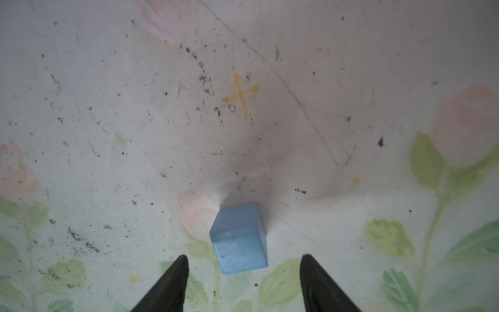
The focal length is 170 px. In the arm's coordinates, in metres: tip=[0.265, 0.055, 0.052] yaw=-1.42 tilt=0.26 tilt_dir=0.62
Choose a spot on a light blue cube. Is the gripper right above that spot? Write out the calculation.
Light blue cube: at (239, 237)
Where the gripper would land: (245, 248)
Offset right in the image ~ -0.004 m
Offset up in the image ~ 0.007 m
Image right, in the arm's axes = (cos(yaw), sin(yaw)) = (cos(-1.42), sin(-1.42)) = (0.150, -0.989)
Image up, in the arm's axes = (-sin(yaw), cos(yaw)) = (0.989, 0.150)
Move = offset right * image right + offset up * image up = -0.004 * (0.150, -0.989) + 0.007 * (0.989, 0.150) = (0.006, 0.005) m
Target = tip + move = (0.265, 0.055) + (0.006, 0.005) = (0.271, 0.060) m
Distance to move = sqrt(0.006**2 + 0.005**2) = 0.008 m
Lined up (within 0.02 m)? 0.008 < 0.02, so yes
